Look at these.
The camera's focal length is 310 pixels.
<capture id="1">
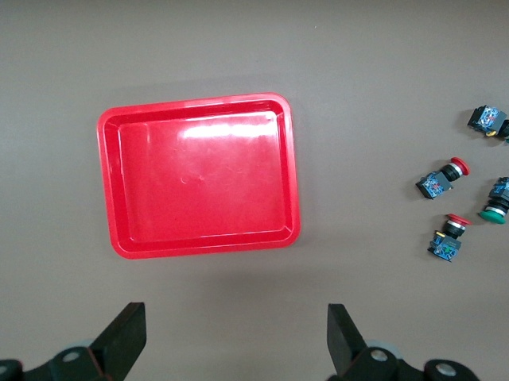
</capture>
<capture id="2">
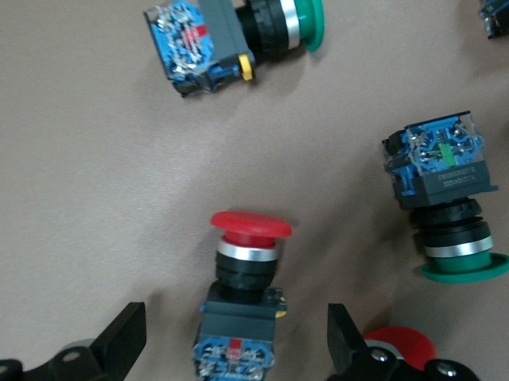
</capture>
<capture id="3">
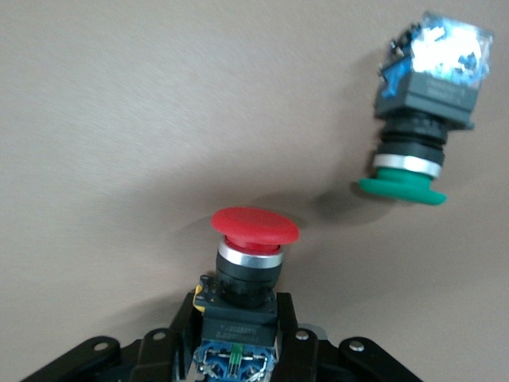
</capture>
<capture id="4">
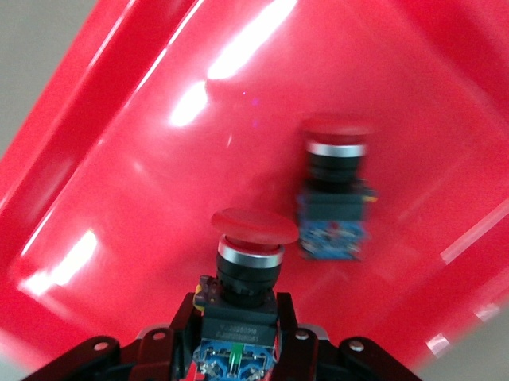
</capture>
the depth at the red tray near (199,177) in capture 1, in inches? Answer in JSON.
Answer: {"result_in": 21.6}
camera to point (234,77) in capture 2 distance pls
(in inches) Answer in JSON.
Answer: {"result_in": 5.9}
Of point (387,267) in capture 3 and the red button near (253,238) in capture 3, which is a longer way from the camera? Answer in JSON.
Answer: {"result": "point (387,267) in capture 3"}
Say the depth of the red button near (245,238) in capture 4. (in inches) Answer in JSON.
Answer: {"result_in": 5.1}
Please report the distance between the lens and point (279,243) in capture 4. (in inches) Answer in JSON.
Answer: {"result_in": 5.3}
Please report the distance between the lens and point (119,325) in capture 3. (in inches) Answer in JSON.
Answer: {"result_in": 6.2}
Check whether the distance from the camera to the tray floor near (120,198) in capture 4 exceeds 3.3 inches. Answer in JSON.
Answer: {"result": true}
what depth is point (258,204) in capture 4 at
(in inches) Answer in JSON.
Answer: {"result_in": 7.5}
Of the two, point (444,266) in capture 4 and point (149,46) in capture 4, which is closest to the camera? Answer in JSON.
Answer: {"result": "point (149,46) in capture 4"}
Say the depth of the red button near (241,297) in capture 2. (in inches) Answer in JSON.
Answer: {"result_in": 5.5}
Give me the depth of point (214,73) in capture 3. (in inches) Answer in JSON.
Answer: {"result_in": 5.7}
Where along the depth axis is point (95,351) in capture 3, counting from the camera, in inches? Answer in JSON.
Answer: {"result_in": 4.1}
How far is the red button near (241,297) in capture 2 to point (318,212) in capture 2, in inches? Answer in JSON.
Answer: {"result_in": 2.4}
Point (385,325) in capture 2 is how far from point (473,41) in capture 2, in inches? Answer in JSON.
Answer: {"result_in": 6.6}
